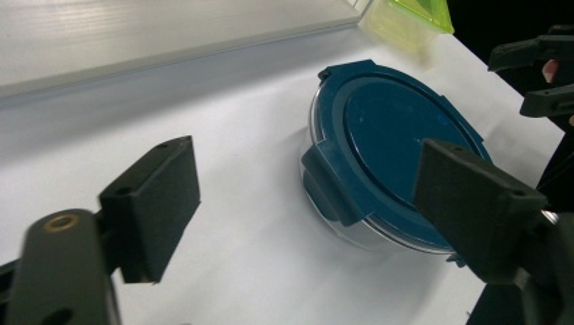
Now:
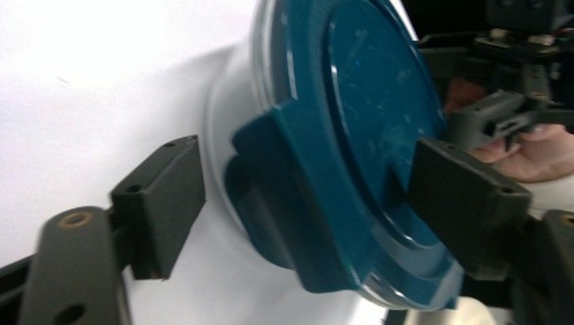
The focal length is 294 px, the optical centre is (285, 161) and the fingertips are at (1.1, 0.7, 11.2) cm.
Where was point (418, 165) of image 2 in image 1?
[425, 167]
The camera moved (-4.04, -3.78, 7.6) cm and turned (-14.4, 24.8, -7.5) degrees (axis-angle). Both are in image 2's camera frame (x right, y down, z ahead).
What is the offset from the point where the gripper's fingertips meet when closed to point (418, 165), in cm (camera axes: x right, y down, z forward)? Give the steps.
In image 1: (425, 167)
Lens distortion: small
Without the rotation = (425, 167) rotated by (14.4, -24.8, 7.5) degrees = (292, 103)
Parallax in x = 292 - 418 = -126 px
Pixels from centre = 292 - 285 = 7 px
Depth = (focal length * move right - pixels from centre * move ahead) / parallax = (294 * (-4.04) - 7 * 7.6) / (-126) = (-1187.76 - 53.2) / (-126) = -1240.96 / (-126) = 9.8 cm
Right of the camera = (x - centre x) * depth / focal length = (418 - 285) * 9.8 / 294 = 4.4 cm
Down from the camera = (y - centre y) * depth / focal length = (165 - 161) * 9.8 / 294 = 0.1 cm
Offset = (right, down, depth) - fingertips = (4.4, 0.1, 9.8) - (1.1, 0.7, 11.2) = (3.3, -0.6, -1.4) cm
Would the fingertips close on that exact spot? maybe
